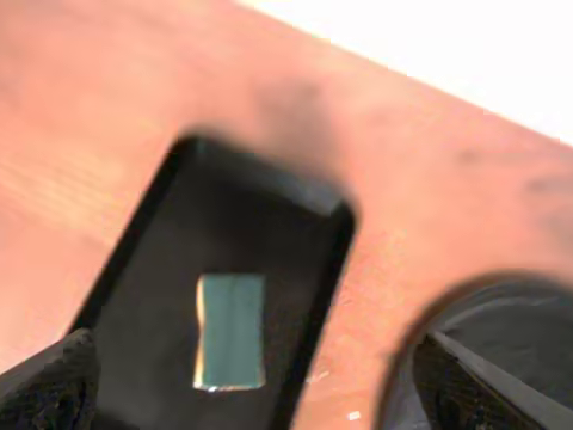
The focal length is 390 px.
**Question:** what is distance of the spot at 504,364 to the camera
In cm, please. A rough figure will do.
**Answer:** 39 centimetres

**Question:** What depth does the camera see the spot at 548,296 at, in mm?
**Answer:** 424 millimetres

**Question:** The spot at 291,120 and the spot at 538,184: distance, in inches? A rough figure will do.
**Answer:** 12 inches

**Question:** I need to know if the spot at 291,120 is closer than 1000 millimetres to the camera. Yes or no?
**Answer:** Yes

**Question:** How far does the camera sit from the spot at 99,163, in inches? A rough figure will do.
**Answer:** 14 inches

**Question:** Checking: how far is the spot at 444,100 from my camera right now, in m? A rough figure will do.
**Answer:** 0.48 metres

